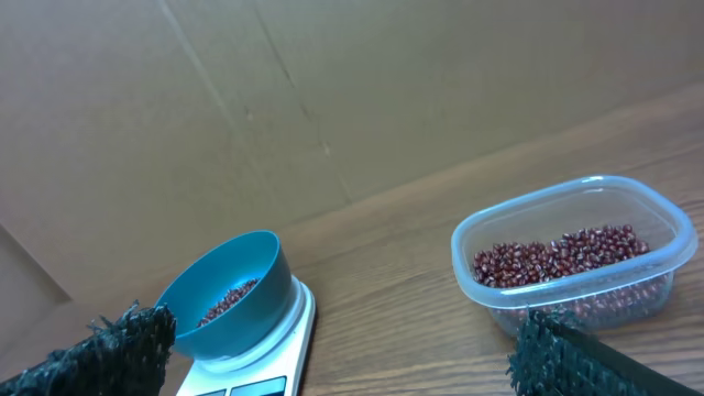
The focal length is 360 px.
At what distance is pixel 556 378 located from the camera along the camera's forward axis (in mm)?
81

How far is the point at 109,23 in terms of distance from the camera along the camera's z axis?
23.33 inches

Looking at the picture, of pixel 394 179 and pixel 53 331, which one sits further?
pixel 53 331

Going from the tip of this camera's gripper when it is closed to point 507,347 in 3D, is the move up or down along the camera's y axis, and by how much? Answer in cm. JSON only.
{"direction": "down", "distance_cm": 9.1}

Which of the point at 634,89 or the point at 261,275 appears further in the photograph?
the point at 634,89

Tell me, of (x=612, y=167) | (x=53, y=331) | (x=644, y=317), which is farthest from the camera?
(x=53, y=331)

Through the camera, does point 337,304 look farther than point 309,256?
No

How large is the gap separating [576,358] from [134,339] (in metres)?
0.09

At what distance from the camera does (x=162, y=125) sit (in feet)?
2.18

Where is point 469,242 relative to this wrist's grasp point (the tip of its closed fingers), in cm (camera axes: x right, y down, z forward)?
(11.3, 0.8, 24.1)

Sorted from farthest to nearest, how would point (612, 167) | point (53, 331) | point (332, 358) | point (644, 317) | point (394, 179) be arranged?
point (53, 331) > point (394, 179) > point (612, 167) > point (332, 358) > point (644, 317)

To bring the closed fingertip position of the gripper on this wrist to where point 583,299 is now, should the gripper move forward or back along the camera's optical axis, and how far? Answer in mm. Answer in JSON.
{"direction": "forward", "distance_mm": 153}

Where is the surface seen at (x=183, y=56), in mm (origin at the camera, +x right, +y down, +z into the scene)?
(-280, -237, 600)

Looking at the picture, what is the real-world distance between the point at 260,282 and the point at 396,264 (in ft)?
0.59

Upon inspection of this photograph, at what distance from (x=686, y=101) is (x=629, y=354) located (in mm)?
421

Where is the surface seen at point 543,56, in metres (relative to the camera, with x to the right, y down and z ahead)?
(0.289, -0.207, 0.524)

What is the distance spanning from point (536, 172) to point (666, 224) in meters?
0.25

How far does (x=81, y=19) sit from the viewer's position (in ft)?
1.95

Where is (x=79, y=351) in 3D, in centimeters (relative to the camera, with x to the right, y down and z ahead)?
(-5.1, 2.9, 6.7)

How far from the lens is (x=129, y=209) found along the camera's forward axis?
763 mm

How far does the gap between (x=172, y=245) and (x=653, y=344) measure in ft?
2.67

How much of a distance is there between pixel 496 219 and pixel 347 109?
1.131ft

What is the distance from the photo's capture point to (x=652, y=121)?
18.75 inches

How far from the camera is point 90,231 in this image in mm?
807

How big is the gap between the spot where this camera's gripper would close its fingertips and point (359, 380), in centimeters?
27.5

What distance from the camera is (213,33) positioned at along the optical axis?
577 mm

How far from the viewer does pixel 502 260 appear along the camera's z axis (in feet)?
1.09
